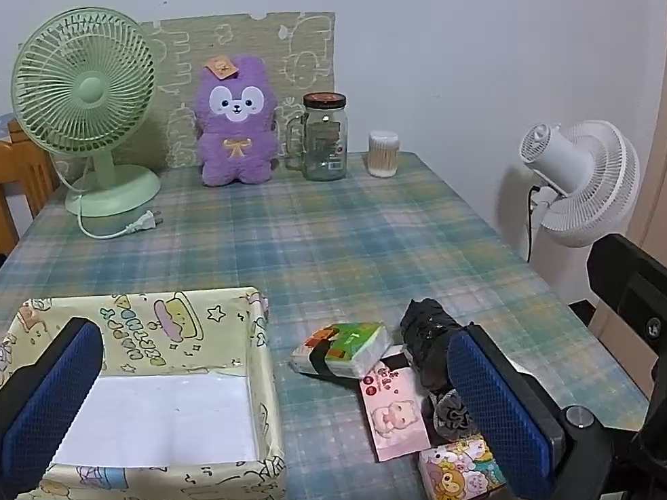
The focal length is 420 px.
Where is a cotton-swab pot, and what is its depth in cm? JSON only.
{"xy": [384, 154], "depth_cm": 70.9}
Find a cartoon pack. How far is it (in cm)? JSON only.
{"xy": [462, 475], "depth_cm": 22.2}
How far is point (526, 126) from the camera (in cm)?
85.4
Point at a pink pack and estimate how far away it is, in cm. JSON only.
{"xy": [394, 414], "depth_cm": 28.1}
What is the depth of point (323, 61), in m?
0.75
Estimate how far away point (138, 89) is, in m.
0.57
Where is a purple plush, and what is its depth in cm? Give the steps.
Pixel: (236, 129)
Endpoints: (232, 74), (240, 182)
Size in pixels = √((240 − 232)² + (182 − 74)²) = 108 px
Actual size ≈ 18.8 cm
Distance = focal length × actual size / size in pixels = 420 × 18.8 / 108 = 73.1 cm
